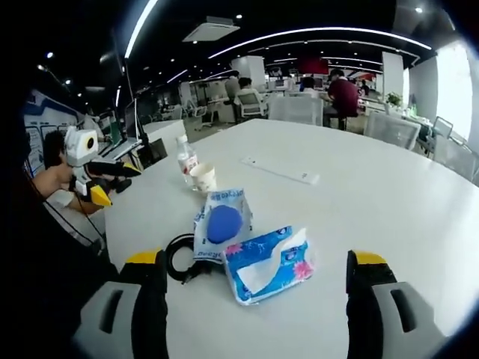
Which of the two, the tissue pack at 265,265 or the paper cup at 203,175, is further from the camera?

the paper cup

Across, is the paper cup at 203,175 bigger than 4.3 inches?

no

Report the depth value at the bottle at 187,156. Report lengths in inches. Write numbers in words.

seventeen inches

